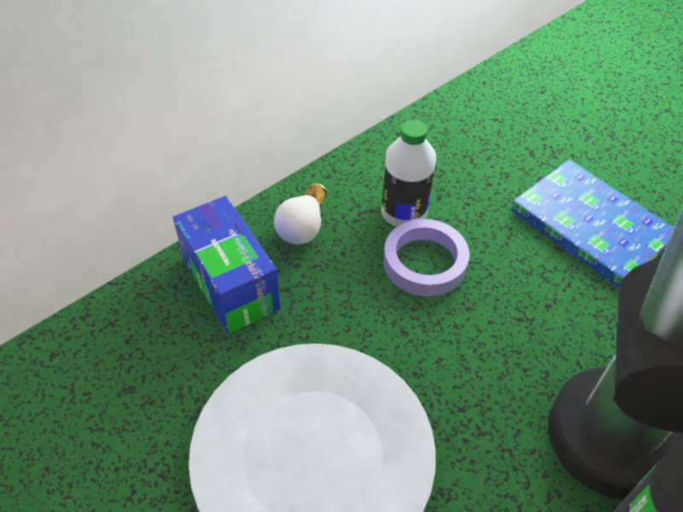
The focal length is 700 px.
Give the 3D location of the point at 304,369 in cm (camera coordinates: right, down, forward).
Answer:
(-4.1, 12.5, 77.0)

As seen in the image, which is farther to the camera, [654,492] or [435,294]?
[435,294]

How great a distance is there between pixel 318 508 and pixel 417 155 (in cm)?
40.8

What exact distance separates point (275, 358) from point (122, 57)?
0.449 metres

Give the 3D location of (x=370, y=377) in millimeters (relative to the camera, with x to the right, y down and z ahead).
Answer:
(32, 132, 763)

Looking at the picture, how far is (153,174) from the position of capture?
107.7 cm

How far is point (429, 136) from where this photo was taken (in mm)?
1028

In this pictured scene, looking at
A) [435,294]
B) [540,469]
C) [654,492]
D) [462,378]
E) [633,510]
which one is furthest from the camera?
[435,294]

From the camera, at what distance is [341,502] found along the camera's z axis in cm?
68.7

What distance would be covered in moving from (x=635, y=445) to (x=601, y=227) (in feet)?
1.055

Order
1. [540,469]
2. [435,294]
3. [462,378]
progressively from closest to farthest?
[540,469] → [462,378] → [435,294]

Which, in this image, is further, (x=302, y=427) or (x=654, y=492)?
(x=302, y=427)

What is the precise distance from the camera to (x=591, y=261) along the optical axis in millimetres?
872

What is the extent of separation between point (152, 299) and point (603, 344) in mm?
529

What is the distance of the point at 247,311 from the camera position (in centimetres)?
79.7

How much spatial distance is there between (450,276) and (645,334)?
29.9cm

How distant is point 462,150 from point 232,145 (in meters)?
0.384

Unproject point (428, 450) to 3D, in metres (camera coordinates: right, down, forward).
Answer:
(0.087, 0.195, 0.709)

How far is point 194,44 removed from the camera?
980 millimetres

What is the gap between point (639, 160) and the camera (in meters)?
1.004

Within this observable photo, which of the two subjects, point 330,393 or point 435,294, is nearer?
point 330,393

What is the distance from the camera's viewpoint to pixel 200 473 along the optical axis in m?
0.691

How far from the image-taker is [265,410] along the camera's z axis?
2.450 feet
